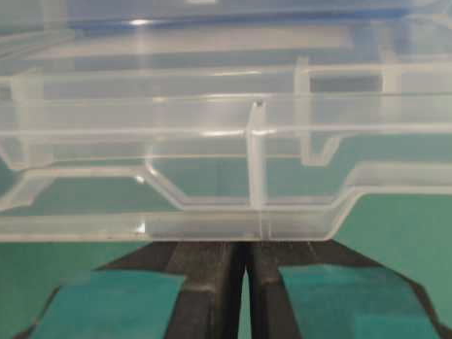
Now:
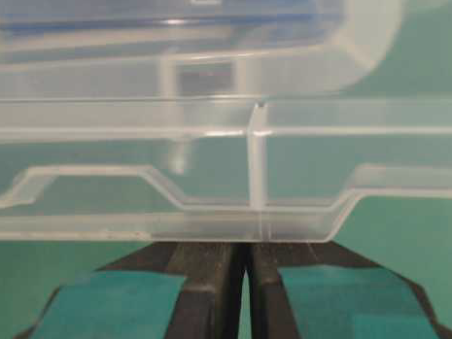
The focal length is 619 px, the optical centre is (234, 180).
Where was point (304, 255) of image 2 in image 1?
on the gripper
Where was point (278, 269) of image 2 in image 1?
on the gripper
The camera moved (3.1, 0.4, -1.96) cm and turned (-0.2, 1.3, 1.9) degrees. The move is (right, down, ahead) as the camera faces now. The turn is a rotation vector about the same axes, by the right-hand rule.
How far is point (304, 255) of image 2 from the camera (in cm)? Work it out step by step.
Match in image 1: it moves with the camera, so can't triangulate
Depth ≈ 10.2 cm
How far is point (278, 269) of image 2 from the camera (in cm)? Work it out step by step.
Match in image 1: it moves with the camera, so can't triangulate
Depth ≈ 9.6 cm
